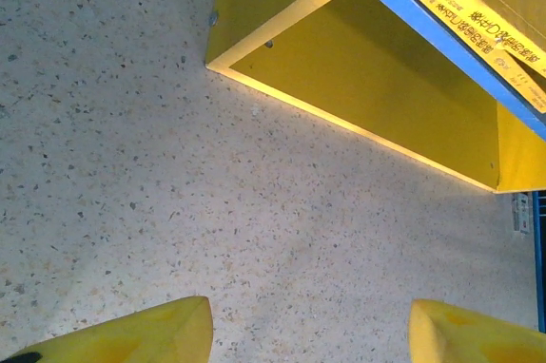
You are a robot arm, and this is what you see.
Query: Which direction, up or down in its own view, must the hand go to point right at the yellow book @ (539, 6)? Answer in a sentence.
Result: Move the hand up.
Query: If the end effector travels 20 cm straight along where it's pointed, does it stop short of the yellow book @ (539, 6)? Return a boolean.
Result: False
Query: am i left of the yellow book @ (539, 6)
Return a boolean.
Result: True
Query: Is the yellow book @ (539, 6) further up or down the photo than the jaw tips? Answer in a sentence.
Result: In the photo, the yellow book @ (539, 6) appears further up.
